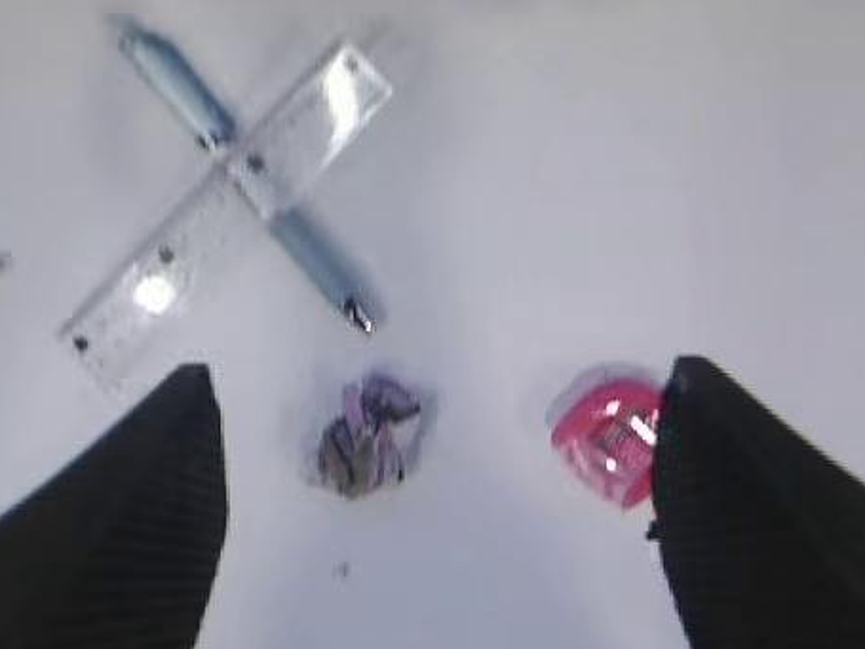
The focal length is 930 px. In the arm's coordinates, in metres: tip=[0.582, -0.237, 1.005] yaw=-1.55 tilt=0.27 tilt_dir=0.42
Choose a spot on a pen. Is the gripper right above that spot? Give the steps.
Pen: pixel (160, 63)
Going straight down, the gripper lands at: (484, 155)
Gap right in the image ~ -0.114 m
Gap up in the image ~ 0.031 m
Image right, in the arm's axes = (cos(yaw), sin(yaw)) = (cos(-1.55), sin(-1.55)) = (0.021, -1.000)
Image up, in the arm's axes = (-sin(yaw), cos(yaw)) = (1.000, 0.021)
Move = gap right * image right + gap up * image up = -0.114 * (0.021, -1.000) + 0.031 * (1.000, 0.021) = (0.029, 0.115) m
Goal = tip + move = (0.582, -0.237) + (0.029, 0.115) = (0.611, -0.122) m
Length of the move = sqrt(0.029**2 + 0.115**2) = 0.119 m
Lined up (within 0.02 m)? 0.119 >= 0.02, so no
